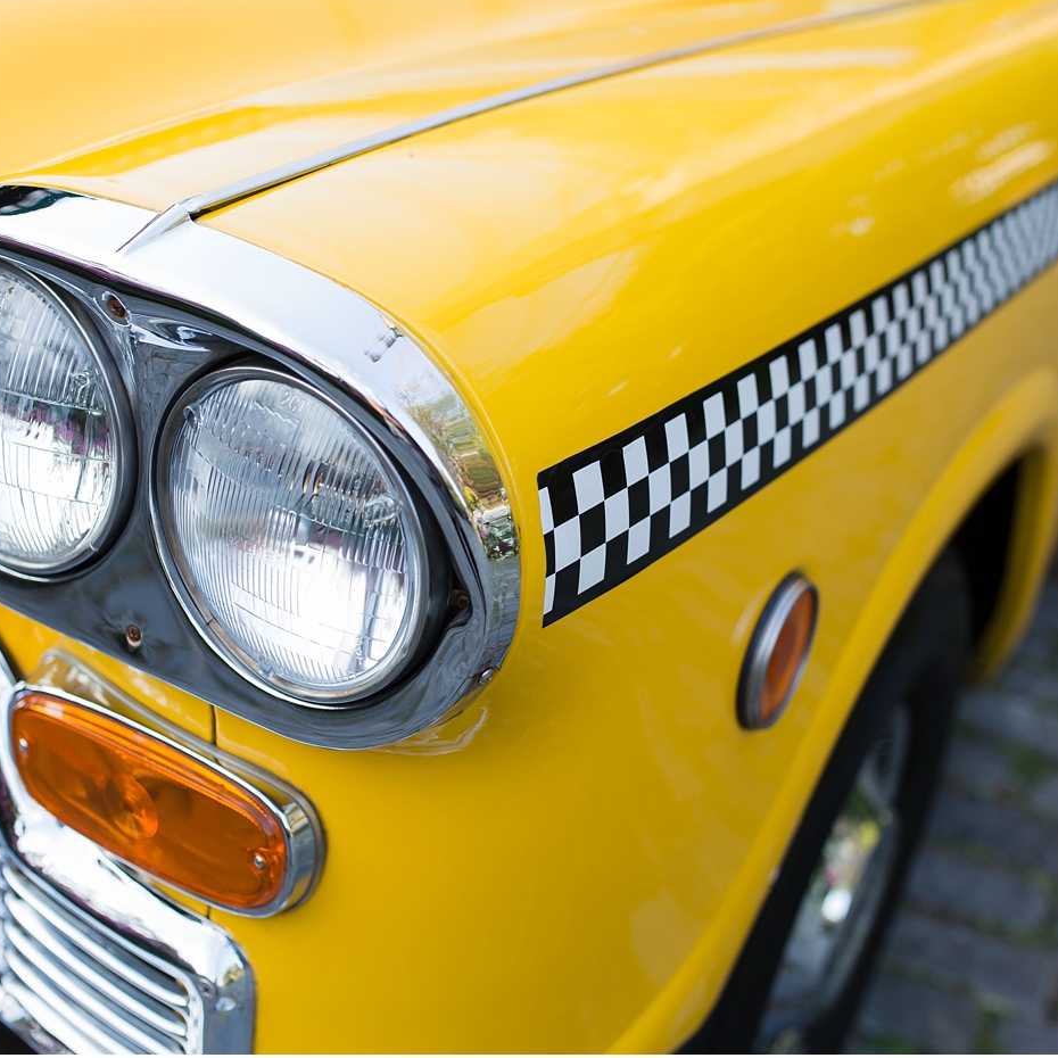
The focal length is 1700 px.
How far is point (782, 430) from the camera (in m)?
0.858
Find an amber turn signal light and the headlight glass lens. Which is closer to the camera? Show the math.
Amber turn signal light: at (151, 801), depth ≈ 78.3 cm
Headlight glass lens: at (291, 536), depth ≈ 69.6 cm
Depths: 69.6 < 78.3
Answer: headlight glass lens
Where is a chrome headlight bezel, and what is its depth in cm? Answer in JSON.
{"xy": [156, 362], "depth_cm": 68.9}
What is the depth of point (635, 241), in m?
0.778
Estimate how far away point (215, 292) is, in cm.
66.2
